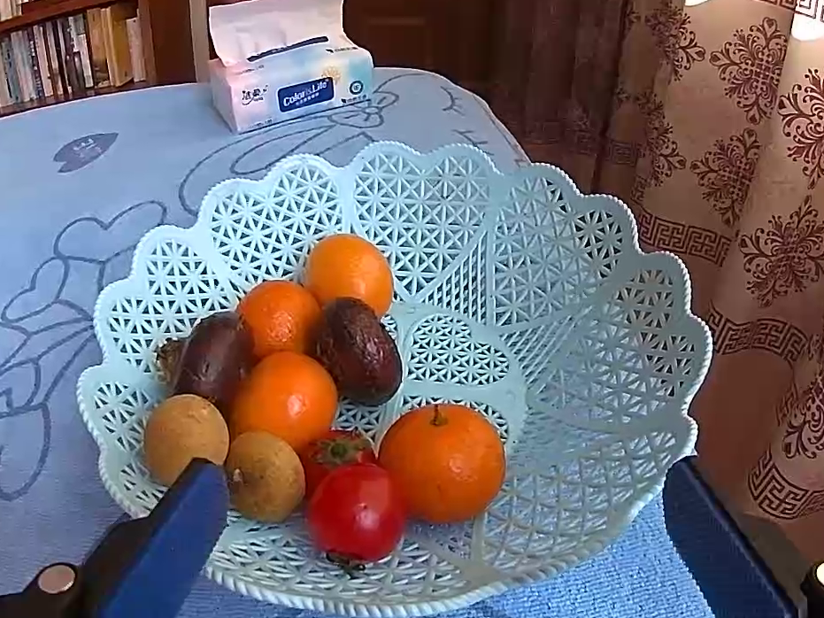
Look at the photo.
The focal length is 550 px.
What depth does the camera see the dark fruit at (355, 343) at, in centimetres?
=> roughly 18.2cm
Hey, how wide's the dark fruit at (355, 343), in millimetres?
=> roughly 25mm
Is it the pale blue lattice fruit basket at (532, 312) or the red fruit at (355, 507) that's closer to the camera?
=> the red fruit
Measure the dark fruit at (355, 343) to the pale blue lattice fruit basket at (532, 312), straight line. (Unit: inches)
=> roughly 3.5in
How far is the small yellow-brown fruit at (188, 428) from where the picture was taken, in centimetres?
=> roughly 13.7cm
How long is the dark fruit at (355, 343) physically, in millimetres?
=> roughly 40mm
